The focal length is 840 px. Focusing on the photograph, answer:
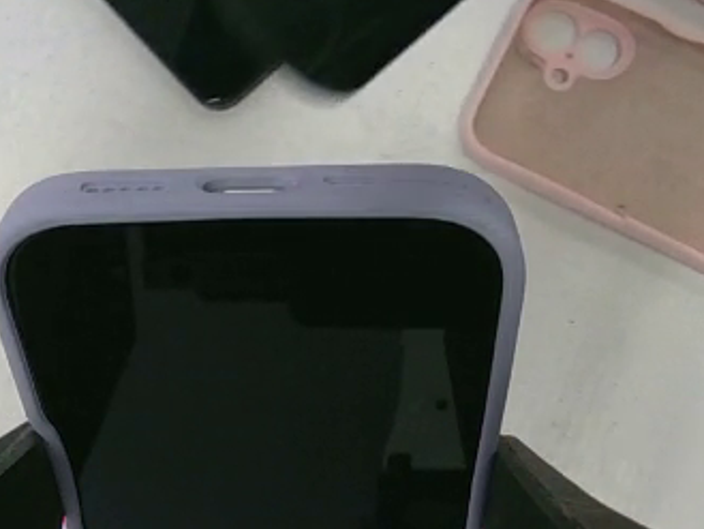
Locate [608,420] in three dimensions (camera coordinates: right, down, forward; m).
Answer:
(0.093, 0.057, 0.306)

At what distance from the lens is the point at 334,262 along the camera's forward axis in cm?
11.4

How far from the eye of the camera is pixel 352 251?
11.3cm

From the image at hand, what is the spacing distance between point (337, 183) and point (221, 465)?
5.4cm

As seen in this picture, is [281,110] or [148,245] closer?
[148,245]

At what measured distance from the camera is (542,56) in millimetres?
327

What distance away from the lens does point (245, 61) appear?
1.069 feet

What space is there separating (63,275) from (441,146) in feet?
0.745

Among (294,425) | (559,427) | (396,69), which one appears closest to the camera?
(294,425)

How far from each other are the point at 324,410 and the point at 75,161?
228mm

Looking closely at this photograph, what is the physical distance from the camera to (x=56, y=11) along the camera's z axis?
1.098ft

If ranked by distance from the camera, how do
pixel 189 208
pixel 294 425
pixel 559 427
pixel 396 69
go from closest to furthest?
1. pixel 189 208
2. pixel 294 425
3. pixel 559 427
4. pixel 396 69

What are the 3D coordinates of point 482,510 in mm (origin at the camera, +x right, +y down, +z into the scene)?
(22, 42, 141)

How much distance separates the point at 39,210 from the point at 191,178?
2.1 cm

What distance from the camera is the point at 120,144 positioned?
32.5cm

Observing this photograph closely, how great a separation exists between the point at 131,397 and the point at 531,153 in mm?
225

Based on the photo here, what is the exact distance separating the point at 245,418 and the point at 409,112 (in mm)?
216

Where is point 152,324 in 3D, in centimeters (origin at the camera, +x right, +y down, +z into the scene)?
(-2.9, 0.9, 12.0)

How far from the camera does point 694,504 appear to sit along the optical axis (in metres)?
0.301

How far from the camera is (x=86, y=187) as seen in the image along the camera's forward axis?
0.114 metres

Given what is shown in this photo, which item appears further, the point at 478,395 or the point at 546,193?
the point at 546,193

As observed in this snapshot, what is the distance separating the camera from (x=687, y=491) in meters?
0.302
